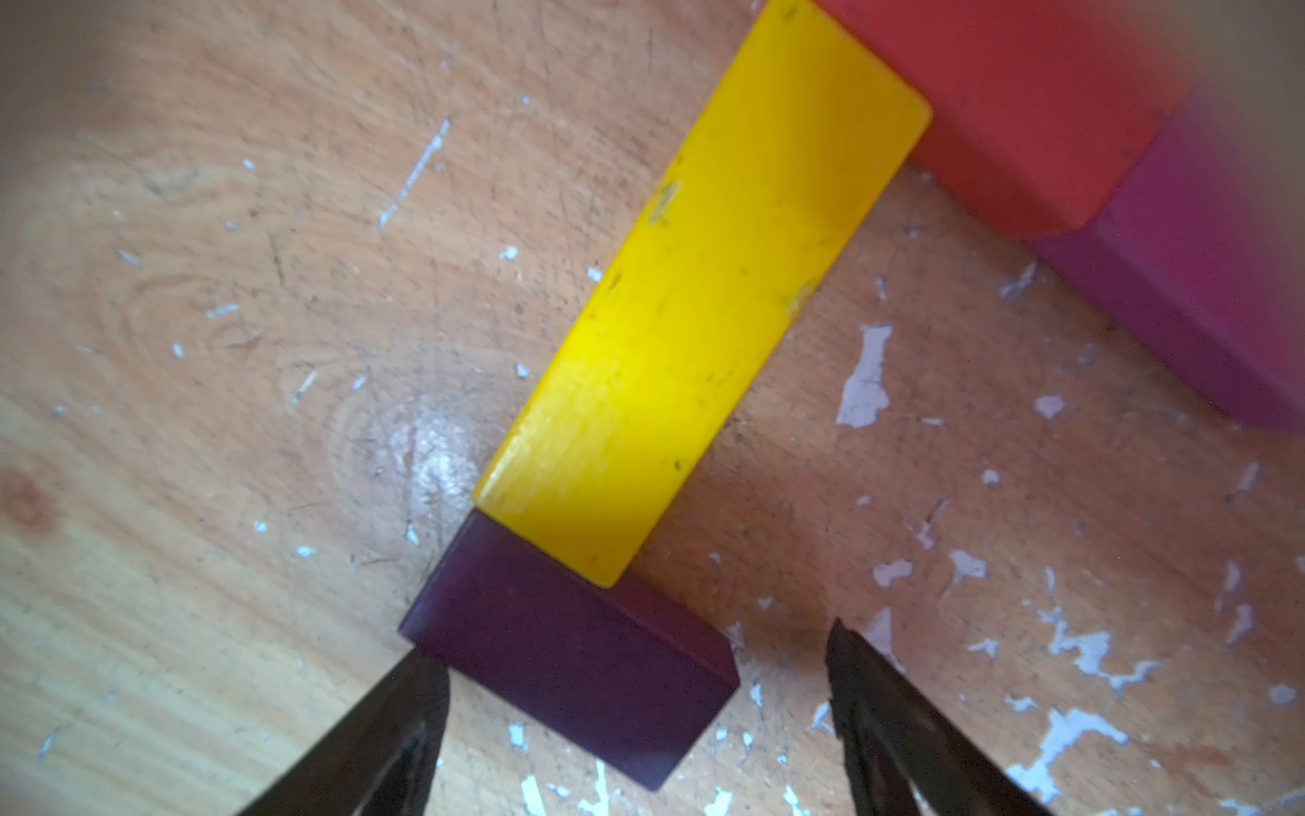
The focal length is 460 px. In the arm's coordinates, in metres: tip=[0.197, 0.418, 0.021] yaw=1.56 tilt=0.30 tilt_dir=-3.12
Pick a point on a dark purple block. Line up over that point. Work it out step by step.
Dark purple block: at (565, 671)
Spot straight below the gripper: (642, 661)
Error right in the image ≈ -0.014 m
Error up in the image ≈ 0.003 m
Image right, in the arm's axes = (cos(yaw), sin(yaw)) = (cos(1.56), sin(1.56)) = (0.011, 1.000)
Image up, in the arm's axes = (-sin(yaw), cos(yaw)) = (-1.000, 0.011)
Move = error right · image right + error up · image up = -0.014 · (0.011, 1.000) + 0.003 · (-1.000, 0.011) = (-0.003, -0.014) m
Goal = tip + move = (0.197, 0.418) + (-0.003, -0.014) = (0.194, 0.404) m
Length of the move = √((-0.003)² + (-0.014)²) = 0.014 m
Lined up before the move (within 0.02 m)? 0.014 < 0.02, so yes
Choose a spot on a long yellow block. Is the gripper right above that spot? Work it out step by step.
Long yellow block: at (698, 311)
Spot straight below the gripper: (642, 661)
Error right in the image ≈ 0.009 m
Error up in the image ≈ 0.066 m
Image right, in the arm's axes = (cos(yaw), sin(yaw)) = (cos(1.56), sin(1.56)) = (0.011, 1.000)
Image up, in the arm's axes = (-sin(yaw), cos(yaw)) = (-1.000, 0.011)
Move = error right · image right + error up · image up = 0.009 · (0.011, 1.000) + 0.066 · (-1.000, 0.011) = (-0.066, 0.010) m
Goal = tip + move = (0.197, 0.418) + (-0.066, 0.010) = (0.131, 0.428) m
Length of the move = √((-0.066)² + 0.010²) = 0.067 m
Lined up (within 0.02 m)? 0.067 ≥ 0.02, so no
